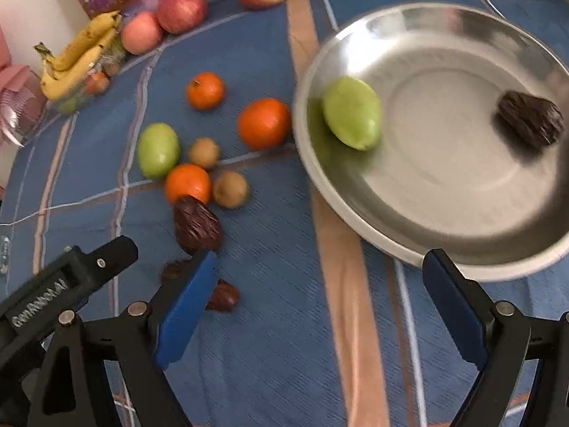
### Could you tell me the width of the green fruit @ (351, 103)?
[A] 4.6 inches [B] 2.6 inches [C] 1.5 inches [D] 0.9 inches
[C]

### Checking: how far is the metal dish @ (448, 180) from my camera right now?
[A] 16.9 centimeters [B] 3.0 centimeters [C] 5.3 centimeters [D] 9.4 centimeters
[A]

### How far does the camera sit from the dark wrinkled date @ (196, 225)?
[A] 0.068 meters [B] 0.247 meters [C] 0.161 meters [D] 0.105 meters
[C]

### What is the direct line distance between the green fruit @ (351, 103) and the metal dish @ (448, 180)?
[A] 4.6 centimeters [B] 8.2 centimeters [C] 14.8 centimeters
[B]

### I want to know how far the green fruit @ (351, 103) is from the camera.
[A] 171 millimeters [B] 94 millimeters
[A]

